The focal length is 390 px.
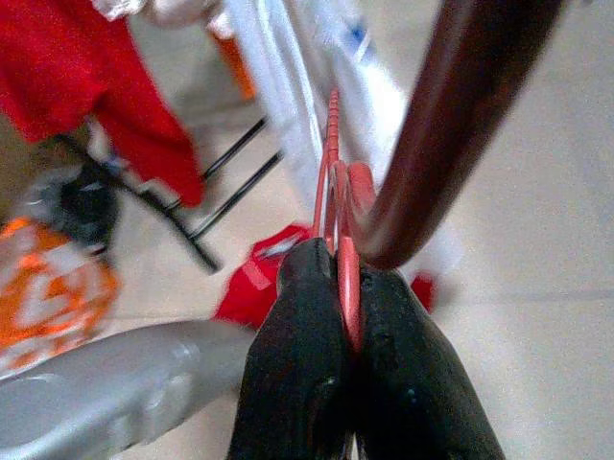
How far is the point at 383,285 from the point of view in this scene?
69mm

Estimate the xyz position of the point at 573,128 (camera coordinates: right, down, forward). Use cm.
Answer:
(59.5, -22.0, 85.4)

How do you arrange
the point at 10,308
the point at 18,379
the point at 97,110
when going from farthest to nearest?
the point at 10,308
the point at 97,110
the point at 18,379

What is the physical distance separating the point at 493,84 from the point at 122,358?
34.3 cm

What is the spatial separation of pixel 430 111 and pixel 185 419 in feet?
1.29

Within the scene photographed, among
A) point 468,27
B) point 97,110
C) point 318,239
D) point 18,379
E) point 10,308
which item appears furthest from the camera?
point 10,308

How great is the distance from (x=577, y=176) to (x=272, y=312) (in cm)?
95.3

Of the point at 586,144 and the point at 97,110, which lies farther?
the point at 586,144

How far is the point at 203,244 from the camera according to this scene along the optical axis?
105.8 centimetres

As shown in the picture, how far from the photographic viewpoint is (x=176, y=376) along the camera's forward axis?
1.121 feet

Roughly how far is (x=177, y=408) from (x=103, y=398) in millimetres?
75

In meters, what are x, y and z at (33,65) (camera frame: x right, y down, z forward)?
(-0.393, -0.232, 0.551)

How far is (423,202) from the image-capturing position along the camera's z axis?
2.56 inches

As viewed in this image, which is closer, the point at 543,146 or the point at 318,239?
the point at 318,239

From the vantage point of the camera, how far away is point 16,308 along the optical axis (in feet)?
2.72

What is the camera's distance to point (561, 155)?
840 mm

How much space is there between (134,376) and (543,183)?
2.819ft

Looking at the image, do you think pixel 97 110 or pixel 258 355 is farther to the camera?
pixel 97 110

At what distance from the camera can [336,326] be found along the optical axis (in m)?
0.06

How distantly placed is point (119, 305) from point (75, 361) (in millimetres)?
886

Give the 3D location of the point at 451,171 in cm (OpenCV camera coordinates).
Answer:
(2.4, -0.9, 6.4)

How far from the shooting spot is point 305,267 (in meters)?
0.07

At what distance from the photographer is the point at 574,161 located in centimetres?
82.7
